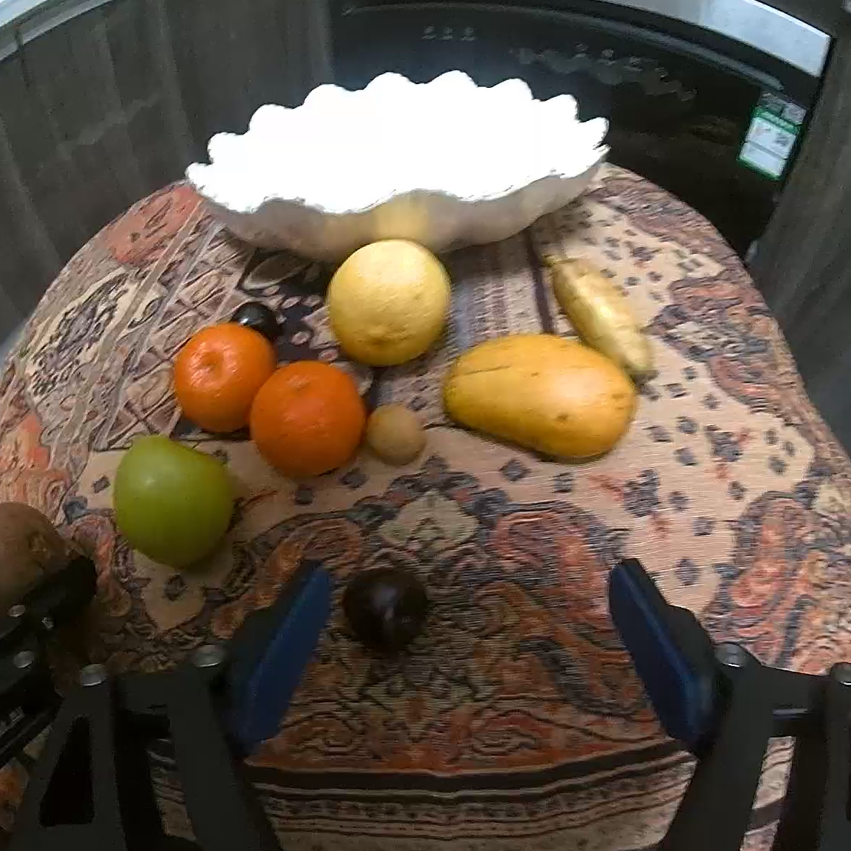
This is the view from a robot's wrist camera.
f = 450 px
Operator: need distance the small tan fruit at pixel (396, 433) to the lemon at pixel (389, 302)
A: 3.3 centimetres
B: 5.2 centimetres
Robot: B
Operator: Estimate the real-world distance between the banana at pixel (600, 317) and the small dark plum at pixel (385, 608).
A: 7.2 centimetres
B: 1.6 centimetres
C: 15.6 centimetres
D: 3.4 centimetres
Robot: C
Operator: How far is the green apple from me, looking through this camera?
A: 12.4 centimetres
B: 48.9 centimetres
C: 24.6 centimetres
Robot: A
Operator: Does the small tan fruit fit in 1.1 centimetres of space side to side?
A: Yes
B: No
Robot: B
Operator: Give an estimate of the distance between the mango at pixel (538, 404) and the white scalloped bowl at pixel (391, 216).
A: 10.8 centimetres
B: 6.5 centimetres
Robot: A
